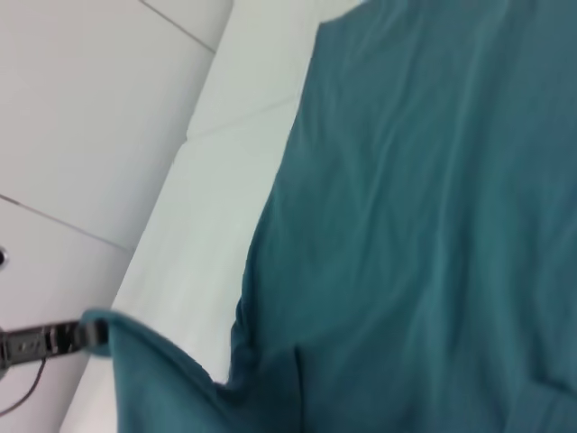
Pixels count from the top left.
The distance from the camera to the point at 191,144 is 906 millimeters.
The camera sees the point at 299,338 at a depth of 452 millimeters.
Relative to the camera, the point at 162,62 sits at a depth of 961 millimeters.
